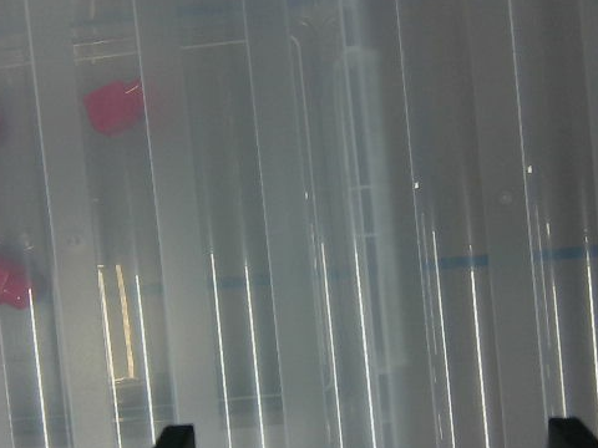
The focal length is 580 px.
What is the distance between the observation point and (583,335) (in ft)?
1.628

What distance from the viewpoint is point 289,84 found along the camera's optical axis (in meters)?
0.503

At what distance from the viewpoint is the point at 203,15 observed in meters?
0.505

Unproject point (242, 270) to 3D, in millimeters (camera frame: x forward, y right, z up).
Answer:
(510, -49, -41)

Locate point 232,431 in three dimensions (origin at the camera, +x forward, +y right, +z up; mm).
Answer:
(514, -59, -183)

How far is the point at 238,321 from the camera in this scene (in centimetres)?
51.1

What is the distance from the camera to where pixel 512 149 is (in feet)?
1.624

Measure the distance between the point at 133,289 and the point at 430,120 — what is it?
0.978 feet

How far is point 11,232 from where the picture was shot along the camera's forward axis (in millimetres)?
521

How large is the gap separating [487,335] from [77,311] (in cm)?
36.1

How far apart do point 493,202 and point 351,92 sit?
0.512 feet

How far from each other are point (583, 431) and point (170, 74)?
452 millimetres

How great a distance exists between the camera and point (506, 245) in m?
0.498

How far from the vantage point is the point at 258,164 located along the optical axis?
506mm

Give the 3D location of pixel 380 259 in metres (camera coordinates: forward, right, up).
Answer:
(0.504, 0.071, -0.031)

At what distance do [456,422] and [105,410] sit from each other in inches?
12.22

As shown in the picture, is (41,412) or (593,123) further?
(41,412)

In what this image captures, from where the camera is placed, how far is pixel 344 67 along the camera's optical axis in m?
0.501

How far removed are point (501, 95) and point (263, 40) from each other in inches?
8.31

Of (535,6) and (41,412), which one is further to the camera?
(41,412)
